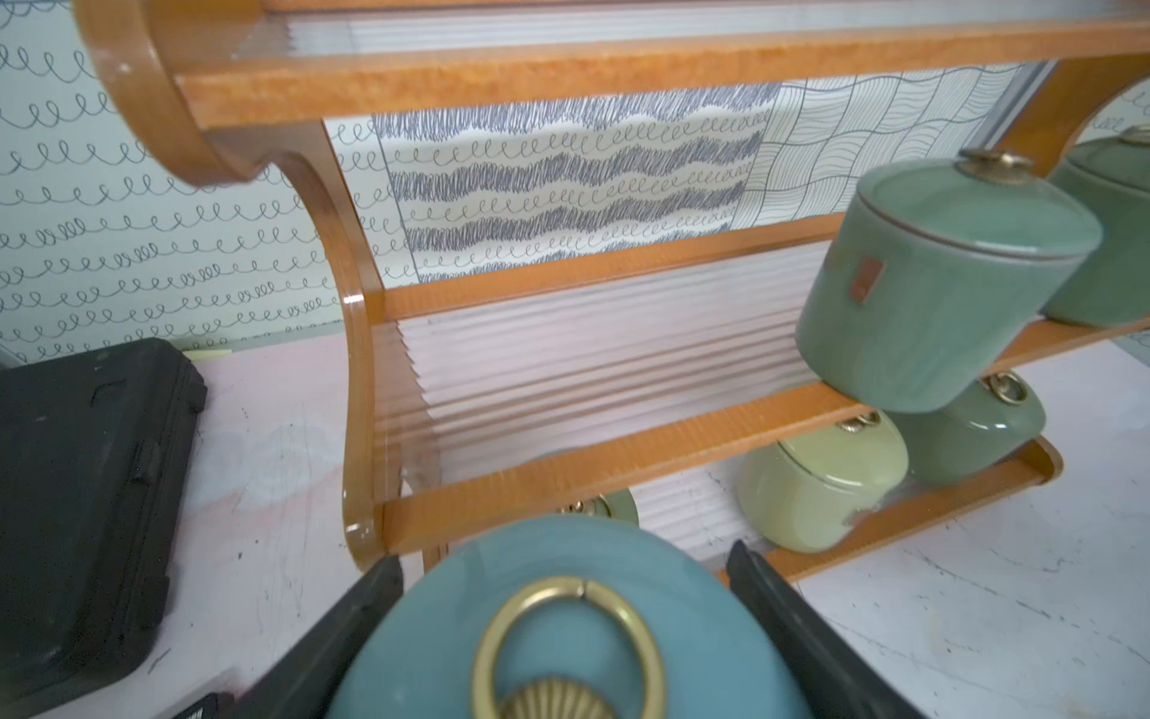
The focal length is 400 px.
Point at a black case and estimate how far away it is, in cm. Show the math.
Location: (97, 413)
Edge pixels: (103, 349), (103, 686)
Size in pixels = 686 - 349 = 337 px
True size ~ 22.7 cm
Depth = focal length * true size / size in pixels = 400 * 22.7 / 337 = 26.9 cm
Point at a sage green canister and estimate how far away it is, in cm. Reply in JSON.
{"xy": [960, 243], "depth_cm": 14.4}
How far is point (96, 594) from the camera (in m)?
0.23
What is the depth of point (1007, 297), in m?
0.15
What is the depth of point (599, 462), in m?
0.17
